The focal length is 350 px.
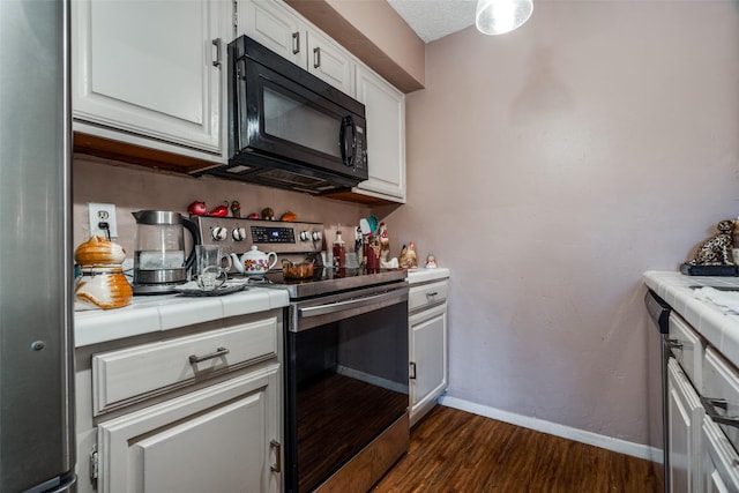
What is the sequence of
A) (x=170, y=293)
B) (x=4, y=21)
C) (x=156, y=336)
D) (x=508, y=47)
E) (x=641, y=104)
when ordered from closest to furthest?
(x=4, y=21), (x=156, y=336), (x=170, y=293), (x=641, y=104), (x=508, y=47)

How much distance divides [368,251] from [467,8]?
4.73ft

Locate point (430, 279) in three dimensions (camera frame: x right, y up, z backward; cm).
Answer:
(34, -19, -193)

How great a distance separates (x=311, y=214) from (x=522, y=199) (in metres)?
1.19

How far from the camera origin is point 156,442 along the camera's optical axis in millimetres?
800

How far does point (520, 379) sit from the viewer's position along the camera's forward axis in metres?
1.92

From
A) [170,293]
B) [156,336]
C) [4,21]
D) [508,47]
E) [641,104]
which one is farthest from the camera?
[508,47]

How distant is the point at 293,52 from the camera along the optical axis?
1487 mm

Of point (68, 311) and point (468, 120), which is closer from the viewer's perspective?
point (68, 311)

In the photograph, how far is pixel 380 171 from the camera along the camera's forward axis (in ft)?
6.72

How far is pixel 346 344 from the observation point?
4.26 feet

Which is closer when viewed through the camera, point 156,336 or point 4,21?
point 4,21

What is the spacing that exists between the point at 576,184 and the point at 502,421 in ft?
4.44

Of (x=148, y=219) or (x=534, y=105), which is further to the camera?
(x=534, y=105)

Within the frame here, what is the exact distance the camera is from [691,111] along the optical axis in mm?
1525

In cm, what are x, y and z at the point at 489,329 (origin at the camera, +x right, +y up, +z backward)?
(69, -48, -202)

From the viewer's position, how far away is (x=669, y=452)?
3.75 ft

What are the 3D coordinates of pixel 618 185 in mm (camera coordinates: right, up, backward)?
(1194, 294, -1668)

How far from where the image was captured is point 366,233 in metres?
2.29

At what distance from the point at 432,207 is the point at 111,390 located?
1854 millimetres

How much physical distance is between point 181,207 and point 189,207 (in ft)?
0.10

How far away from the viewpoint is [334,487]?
1.20m

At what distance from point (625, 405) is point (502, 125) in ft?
5.09
